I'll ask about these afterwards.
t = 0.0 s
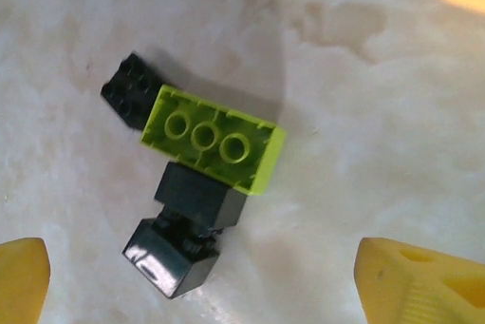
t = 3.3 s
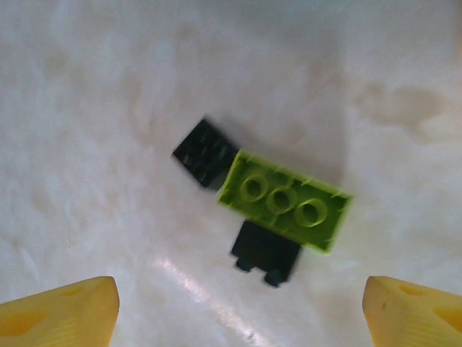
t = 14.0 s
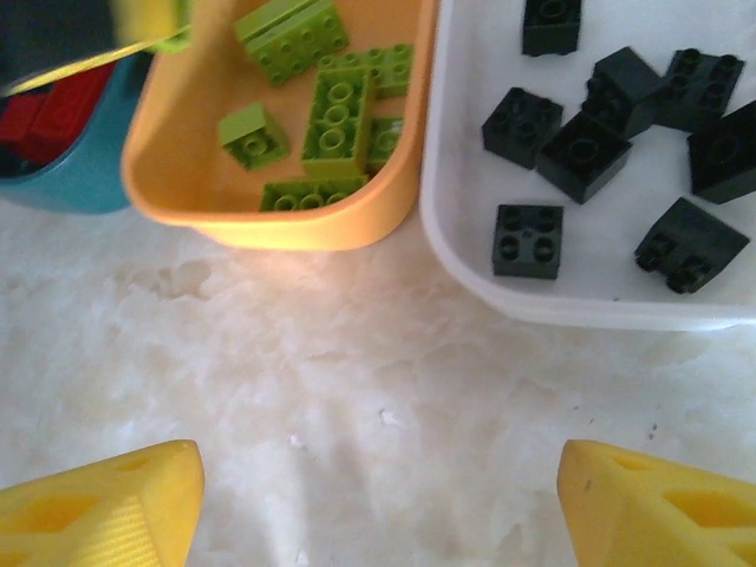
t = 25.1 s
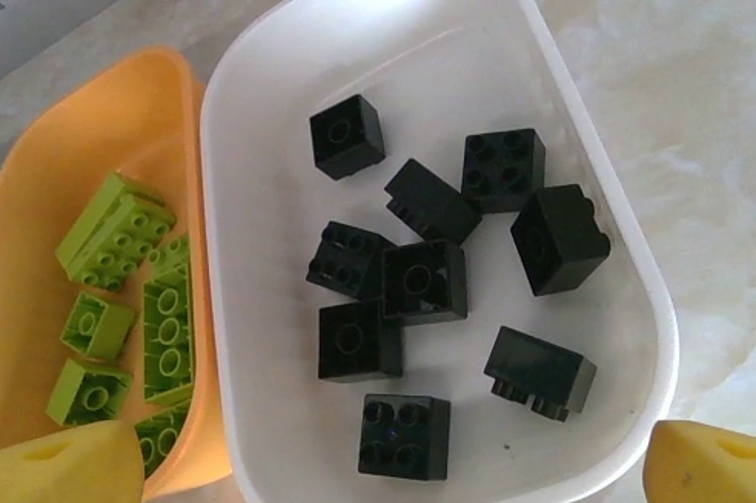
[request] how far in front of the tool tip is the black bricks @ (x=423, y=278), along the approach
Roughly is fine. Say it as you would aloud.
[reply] Fifteen centimetres
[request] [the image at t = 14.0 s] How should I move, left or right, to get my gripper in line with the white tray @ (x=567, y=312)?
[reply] Right
